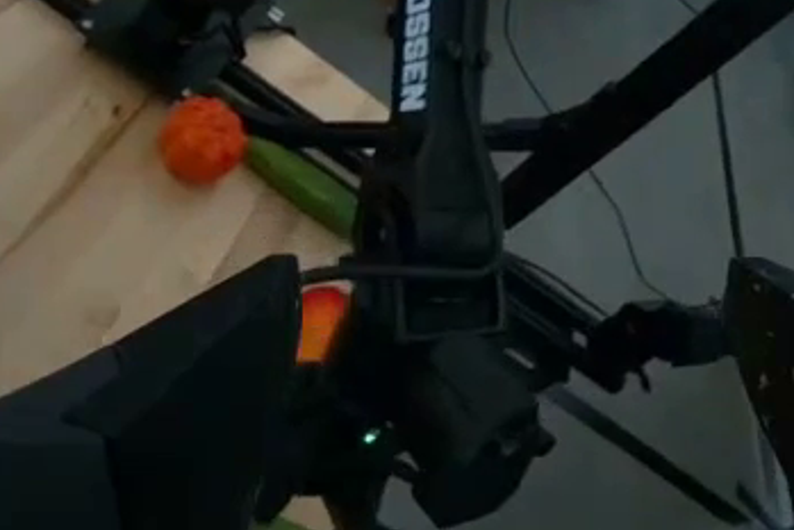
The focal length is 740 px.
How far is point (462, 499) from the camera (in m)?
0.343
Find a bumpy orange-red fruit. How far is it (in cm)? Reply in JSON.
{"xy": [203, 135], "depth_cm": 65.0}
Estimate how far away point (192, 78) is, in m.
0.709
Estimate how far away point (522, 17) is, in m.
3.146
